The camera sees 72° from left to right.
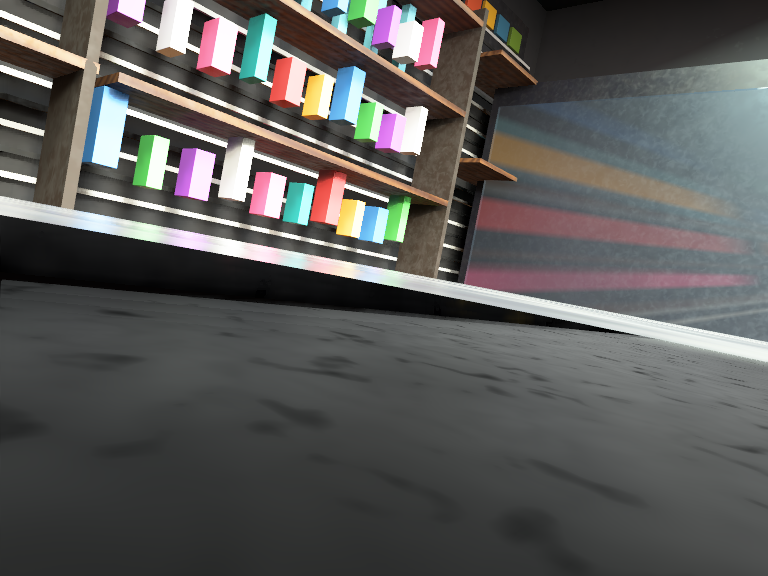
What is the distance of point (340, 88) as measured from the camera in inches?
86.14

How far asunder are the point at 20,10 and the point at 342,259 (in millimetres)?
1584

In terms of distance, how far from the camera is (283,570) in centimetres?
6.8

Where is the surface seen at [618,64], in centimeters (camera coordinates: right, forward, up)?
(151.6, 339.2, 144.5)

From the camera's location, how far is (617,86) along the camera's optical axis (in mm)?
2635

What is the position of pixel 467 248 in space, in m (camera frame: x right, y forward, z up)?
(0.497, 3.125, 0.235)

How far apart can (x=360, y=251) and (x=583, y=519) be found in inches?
104.72

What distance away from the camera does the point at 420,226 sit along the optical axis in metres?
2.731

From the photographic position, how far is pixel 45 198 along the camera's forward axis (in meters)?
1.482

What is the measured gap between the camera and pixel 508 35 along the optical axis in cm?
342.6

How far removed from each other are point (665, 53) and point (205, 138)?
9.254ft

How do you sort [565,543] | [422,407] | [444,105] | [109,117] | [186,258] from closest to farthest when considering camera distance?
1. [565,543]
2. [422,407]
3. [186,258]
4. [109,117]
5. [444,105]

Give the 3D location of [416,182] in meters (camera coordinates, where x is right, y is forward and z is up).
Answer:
(0.172, 2.778, 0.559)

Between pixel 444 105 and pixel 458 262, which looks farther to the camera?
pixel 458 262

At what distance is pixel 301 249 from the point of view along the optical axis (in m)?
2.494

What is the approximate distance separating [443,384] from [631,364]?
0.996 ft

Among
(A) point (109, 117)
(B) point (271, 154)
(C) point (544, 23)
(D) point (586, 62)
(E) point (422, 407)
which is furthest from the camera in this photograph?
(C) point (544, 23)

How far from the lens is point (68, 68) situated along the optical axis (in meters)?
1.399

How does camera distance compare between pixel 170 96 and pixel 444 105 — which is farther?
pixel 444 105

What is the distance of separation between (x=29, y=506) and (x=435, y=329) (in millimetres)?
363

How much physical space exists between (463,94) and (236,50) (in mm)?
1135

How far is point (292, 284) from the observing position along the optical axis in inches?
16.80

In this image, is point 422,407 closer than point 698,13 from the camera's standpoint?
Yes
